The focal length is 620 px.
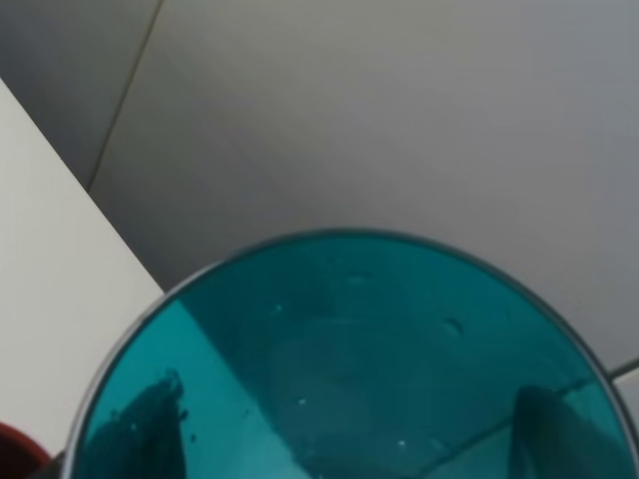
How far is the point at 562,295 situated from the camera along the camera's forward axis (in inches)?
14.05

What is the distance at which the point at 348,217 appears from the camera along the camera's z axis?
424mm

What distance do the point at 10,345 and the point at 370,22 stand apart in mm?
258

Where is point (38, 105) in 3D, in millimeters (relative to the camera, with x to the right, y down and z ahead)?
(-253, -120, 571)

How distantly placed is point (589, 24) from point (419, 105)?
0.324 ft

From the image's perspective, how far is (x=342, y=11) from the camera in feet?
1.212

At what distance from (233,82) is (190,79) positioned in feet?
0.135

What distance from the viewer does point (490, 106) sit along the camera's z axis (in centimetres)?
34.1

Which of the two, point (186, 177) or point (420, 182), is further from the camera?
point (186, 177)

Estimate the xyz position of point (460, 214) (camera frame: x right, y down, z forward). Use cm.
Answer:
(8.5, -1.5, 37.4)

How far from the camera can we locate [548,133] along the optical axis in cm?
32.9

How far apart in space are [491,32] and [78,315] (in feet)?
0.860

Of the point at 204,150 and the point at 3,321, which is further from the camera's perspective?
the point at 204,150

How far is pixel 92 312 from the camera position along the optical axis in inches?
13.26

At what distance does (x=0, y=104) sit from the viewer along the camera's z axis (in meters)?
0.368

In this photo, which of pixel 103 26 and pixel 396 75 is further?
pixel 103 26

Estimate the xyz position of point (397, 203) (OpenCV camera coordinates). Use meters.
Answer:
(0.050, -0.023, 0.396)

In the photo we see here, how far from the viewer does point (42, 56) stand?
21.22 inches

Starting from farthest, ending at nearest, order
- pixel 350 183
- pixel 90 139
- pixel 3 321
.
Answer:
pixel 90 139 → pixel 350 183 → pixel 3 321

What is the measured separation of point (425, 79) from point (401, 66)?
0.64 inches

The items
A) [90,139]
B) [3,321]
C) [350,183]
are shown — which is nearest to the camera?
[3,321]

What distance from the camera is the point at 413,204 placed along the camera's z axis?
15.37 inches

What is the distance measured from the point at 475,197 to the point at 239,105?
18.0cm
